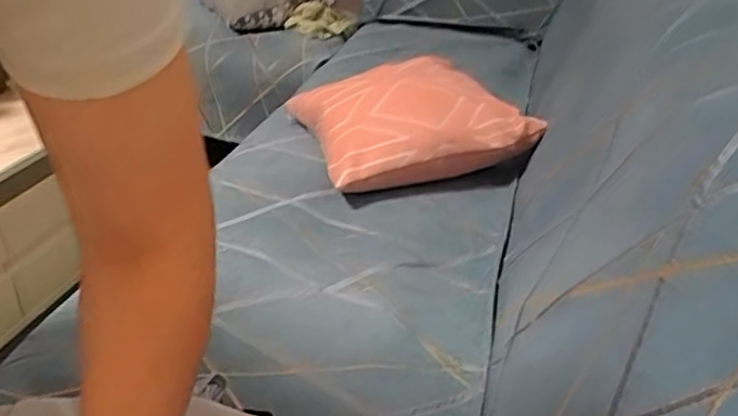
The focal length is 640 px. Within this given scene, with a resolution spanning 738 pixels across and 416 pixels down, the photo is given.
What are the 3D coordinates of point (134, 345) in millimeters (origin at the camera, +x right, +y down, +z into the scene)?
(-132, 77, 362)

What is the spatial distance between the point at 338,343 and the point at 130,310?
469 mm

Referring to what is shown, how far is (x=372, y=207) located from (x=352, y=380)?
381 millimetres

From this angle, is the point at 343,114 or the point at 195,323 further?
the point at 343,114

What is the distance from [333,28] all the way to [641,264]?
1.695 meters

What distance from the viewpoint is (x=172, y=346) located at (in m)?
0.370

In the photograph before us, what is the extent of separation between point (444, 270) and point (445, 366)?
190mm

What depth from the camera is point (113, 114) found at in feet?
1.072

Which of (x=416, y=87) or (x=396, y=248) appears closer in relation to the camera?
(x=396, y=248)

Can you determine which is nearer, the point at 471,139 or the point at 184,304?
the point at 184,304

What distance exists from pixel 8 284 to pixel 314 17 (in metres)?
1.253

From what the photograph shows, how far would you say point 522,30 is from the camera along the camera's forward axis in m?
2.039

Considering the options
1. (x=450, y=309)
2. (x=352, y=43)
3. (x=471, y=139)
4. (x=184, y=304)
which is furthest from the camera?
(x=352, y=43)

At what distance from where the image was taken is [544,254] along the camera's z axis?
2.918 ft

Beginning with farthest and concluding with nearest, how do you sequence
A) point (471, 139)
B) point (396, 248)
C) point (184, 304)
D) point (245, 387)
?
point (471, 139)
point (396, 248)
point (245, 387)
point (184, 304)

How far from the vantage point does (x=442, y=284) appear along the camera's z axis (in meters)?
0.912

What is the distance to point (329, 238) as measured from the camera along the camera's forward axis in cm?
98.3

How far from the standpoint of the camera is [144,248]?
0.352m

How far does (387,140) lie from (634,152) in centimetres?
46.0

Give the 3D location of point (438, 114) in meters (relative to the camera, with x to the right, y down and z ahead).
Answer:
(0.123, -0.165, 1.135)

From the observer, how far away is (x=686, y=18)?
2.312ft

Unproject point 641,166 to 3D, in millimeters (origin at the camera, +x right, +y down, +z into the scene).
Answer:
(279, -43, 659)

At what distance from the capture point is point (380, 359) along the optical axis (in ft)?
2.560
